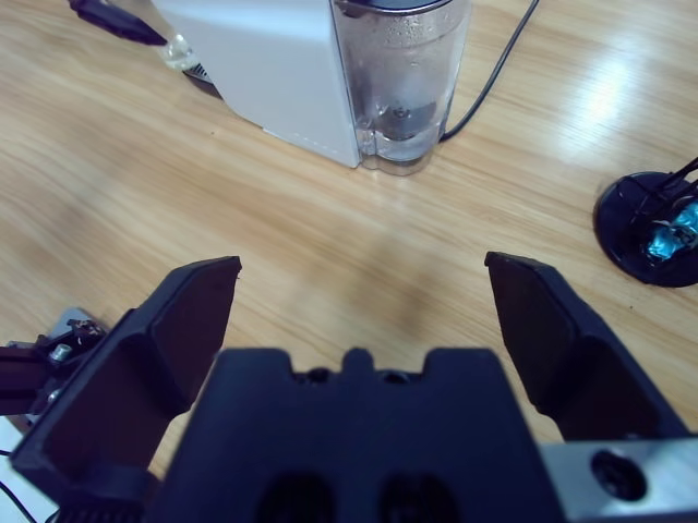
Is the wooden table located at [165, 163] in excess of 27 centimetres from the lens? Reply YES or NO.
YES
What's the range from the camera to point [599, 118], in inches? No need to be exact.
13 inches
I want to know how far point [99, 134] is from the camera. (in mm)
405 millimetres
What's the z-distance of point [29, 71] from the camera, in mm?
464 millimetres
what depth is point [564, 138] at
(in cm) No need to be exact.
33 centimetres
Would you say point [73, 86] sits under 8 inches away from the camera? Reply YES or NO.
NO
